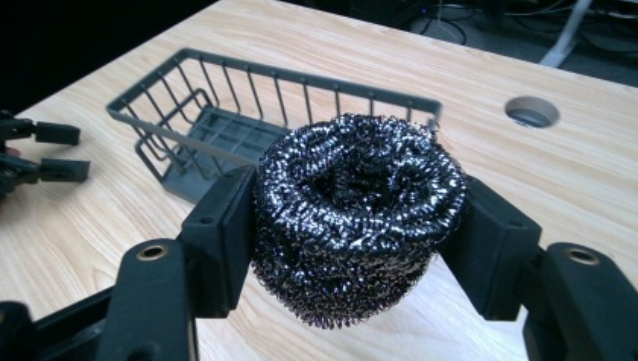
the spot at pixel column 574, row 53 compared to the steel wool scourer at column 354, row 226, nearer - the steel wool scourer at column 354, row 226
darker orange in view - NO
